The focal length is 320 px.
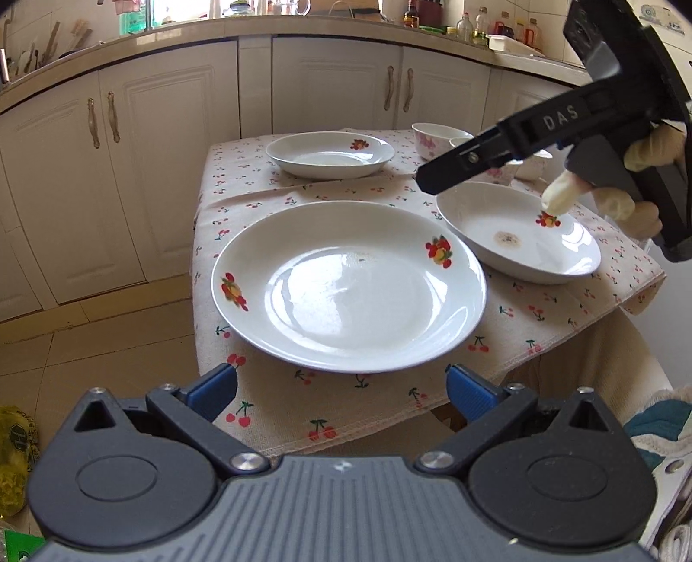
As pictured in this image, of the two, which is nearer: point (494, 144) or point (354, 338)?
point (494, 144)

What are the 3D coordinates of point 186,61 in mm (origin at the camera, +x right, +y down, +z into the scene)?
(-384, -563, 573)

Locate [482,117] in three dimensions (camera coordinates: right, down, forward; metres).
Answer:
(0.512, -0.634, 0.979)

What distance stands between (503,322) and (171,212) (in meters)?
0.890

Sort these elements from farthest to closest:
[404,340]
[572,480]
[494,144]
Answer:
[404,340] > [494,144] > [572,480]

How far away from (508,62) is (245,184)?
3.103ft

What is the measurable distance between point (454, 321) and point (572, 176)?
119 mm

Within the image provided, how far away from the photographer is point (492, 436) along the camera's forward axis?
0.067 m

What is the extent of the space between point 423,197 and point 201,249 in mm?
259

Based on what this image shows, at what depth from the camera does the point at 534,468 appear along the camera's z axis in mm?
49

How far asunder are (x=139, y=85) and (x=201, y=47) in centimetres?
18.1

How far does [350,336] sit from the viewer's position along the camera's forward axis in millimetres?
199

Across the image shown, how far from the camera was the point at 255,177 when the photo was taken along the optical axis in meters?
0.409

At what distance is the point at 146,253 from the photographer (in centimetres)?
85.4

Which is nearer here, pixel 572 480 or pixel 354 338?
pixel 572 480

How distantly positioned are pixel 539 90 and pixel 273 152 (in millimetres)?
875

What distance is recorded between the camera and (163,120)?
646 millimetres

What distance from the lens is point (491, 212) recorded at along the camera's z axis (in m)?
0.333

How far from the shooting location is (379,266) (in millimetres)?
252

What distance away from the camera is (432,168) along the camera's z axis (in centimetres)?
16.3

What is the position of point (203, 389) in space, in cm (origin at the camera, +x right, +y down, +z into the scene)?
(-5.1, 3.6, 10.6)

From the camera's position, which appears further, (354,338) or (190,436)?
(354,338)

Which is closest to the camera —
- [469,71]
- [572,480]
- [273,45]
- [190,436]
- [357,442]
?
[572,480]
